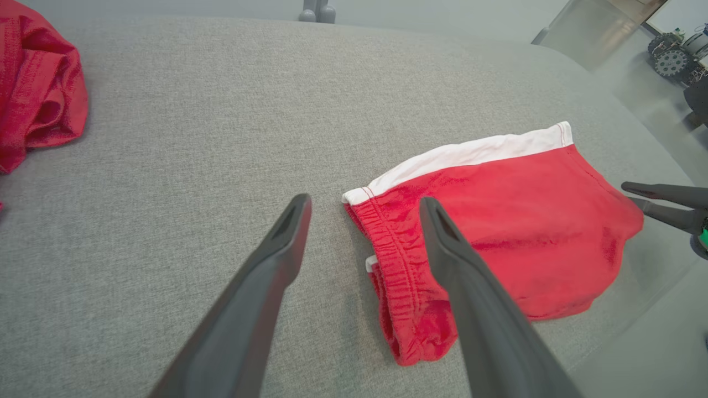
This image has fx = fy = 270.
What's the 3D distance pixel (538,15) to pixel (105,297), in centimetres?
Just about 129.7 centimetres.
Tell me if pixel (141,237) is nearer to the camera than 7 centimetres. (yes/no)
no
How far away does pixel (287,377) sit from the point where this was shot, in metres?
Depth: 0.157 metres.
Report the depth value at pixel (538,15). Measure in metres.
It's about 0.916 metres away.
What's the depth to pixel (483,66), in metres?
The camera is 0.402 metres from pixel (483,66).
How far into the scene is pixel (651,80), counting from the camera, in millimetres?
1986 millimetres, roughly.
